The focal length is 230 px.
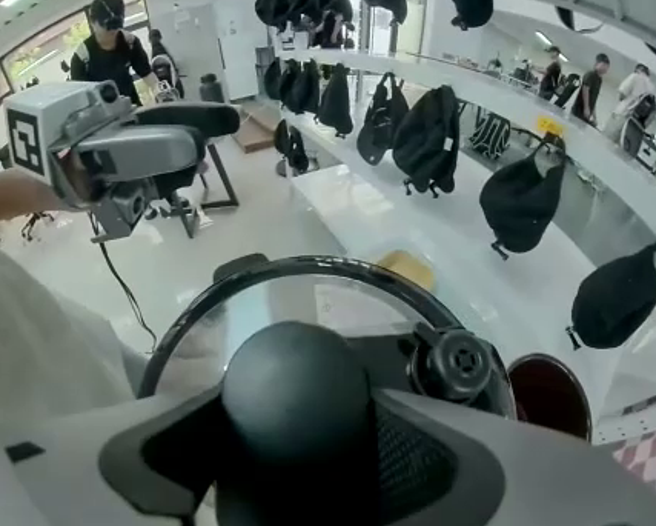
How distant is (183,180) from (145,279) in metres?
1.42

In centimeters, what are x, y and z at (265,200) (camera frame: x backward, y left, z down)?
(-173.6, 48.5, -49.2)

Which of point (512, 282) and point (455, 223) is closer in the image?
point (512, 282)

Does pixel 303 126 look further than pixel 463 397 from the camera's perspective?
Yes

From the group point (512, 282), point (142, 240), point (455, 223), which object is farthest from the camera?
point (142, 240)

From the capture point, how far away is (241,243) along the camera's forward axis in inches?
56.70

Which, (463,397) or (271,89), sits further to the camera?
(271,89)

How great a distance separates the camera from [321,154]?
209.4 centimetres

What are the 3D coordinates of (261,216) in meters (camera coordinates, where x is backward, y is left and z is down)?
(-1.619, 0.475, -0.345)

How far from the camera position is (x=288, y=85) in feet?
3.27

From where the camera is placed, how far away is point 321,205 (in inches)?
56.06

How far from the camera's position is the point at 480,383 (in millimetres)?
108

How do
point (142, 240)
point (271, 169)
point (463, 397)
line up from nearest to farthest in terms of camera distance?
point (463, 397) → point (142, 240) → point (271, 169)

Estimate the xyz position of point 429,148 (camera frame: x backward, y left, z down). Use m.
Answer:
(-0.518, -0.248, -0.277)

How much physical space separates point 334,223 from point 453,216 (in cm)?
72.5

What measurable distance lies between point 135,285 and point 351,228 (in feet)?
4.54

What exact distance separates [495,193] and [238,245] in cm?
137.1

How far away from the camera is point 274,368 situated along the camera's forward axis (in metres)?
0.09

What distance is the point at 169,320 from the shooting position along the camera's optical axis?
1.06 m

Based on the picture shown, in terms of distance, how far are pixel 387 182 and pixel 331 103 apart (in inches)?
14.05

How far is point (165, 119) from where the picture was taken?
6.30 inches

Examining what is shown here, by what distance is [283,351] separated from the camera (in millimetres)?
96

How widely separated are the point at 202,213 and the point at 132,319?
0.92 meters
